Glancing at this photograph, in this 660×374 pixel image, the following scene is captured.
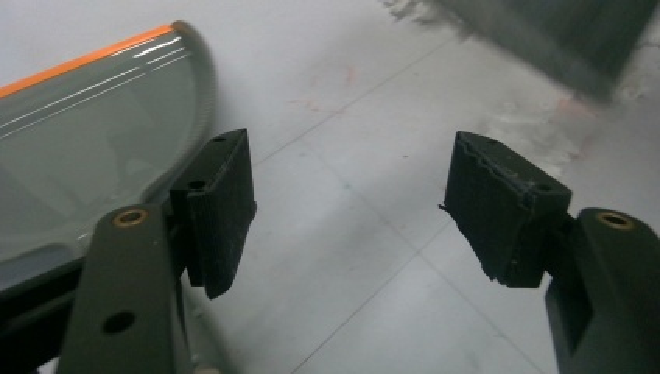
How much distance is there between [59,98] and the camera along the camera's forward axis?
206mm

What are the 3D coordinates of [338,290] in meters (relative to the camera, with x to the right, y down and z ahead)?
(0.004, 0.047, 0.155)

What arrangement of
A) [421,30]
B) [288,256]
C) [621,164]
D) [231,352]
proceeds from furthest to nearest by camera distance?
1. [421,30]
2. [621,164]
3. [288,256]
4. [231,352]

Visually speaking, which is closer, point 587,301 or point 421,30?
point 587,301

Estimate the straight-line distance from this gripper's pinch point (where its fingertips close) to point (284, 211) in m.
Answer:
0.07

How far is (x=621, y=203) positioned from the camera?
18.3 cm

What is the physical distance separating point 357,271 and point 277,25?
193mm

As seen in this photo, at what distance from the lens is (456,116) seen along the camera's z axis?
21.2 cm

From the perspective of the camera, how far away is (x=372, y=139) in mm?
201

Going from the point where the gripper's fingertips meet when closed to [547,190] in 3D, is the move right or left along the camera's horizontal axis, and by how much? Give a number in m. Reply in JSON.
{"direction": "right", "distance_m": 0.044}

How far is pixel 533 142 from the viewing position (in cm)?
20.2

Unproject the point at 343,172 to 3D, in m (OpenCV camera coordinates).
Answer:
(0.007, -0.008, 0.188)

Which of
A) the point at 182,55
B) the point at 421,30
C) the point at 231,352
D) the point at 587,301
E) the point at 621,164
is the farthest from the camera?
the point at 421,30

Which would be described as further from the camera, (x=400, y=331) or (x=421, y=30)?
(x=421, y=30)

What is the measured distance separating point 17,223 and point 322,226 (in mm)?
151

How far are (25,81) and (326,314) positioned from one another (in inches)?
9.13

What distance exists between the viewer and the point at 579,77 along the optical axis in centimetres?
15.1

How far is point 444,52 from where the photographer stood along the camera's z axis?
0.24m

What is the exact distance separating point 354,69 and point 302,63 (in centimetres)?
3.6

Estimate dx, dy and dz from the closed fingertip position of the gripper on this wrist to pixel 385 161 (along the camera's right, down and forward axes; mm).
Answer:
(27, -10, 85)

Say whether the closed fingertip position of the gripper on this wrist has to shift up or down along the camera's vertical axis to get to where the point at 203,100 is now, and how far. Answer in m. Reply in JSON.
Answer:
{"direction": "up", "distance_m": 0.043}

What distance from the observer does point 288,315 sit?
0.488 ft

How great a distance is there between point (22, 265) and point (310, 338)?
5.25 inches

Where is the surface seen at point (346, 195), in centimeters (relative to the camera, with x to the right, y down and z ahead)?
(0.9, 0.4, 18.1)

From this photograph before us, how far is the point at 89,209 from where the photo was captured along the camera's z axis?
171mm

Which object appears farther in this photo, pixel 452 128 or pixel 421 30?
pixel 421 30

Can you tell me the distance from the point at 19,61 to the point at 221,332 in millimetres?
230
